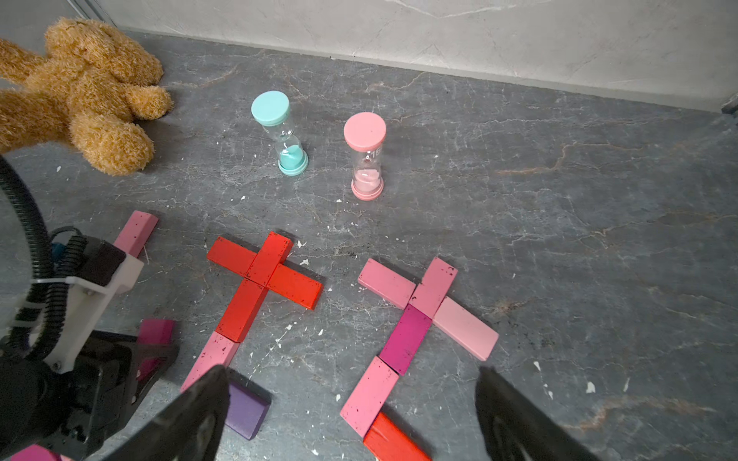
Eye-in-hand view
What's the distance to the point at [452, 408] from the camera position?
24.9 cm.

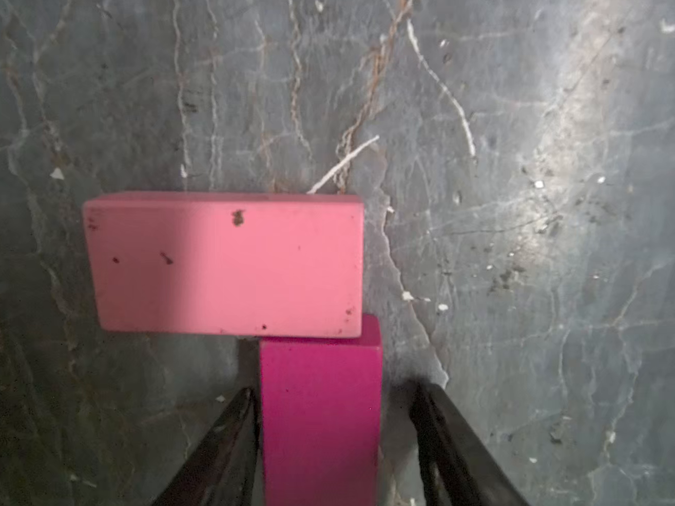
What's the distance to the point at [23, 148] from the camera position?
8.5 cm.

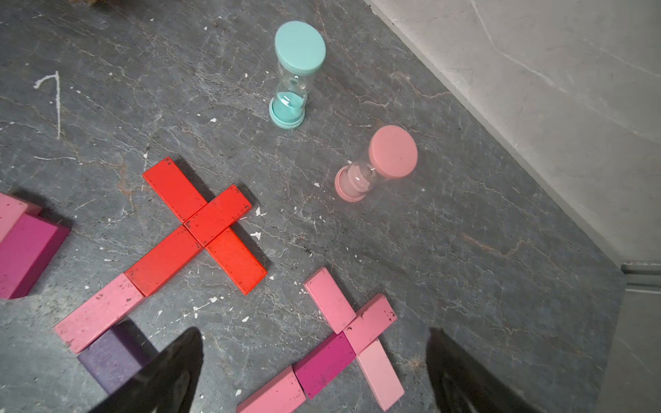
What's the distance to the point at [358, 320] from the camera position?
24.6 cm.

